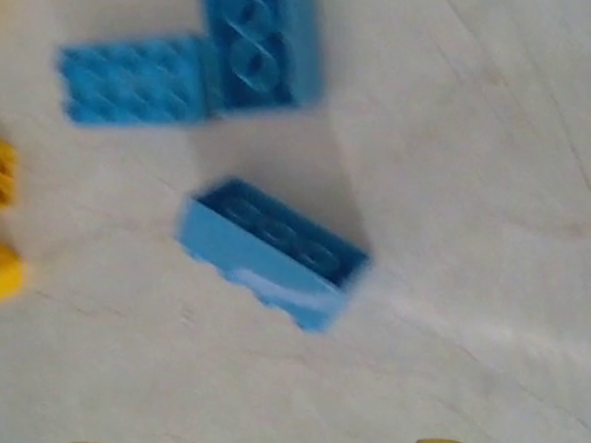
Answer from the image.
Please determine whether point (x=501, y=126) is closer to the camera than point (x=300, y=232).
A. Yes
B. No
Answer: A
how far behind point (x=335, y=207), depth-wise, is point (x=29, y=166)?
A. 40 millimeters
B. 61 millimeters
Answer: B
Can you see whether point (x=242, y=121) or point (x=456, y=73) is farther from the camera?
A. point (x=242, y=121)
B. point (x=456, y=73)
Answer: A
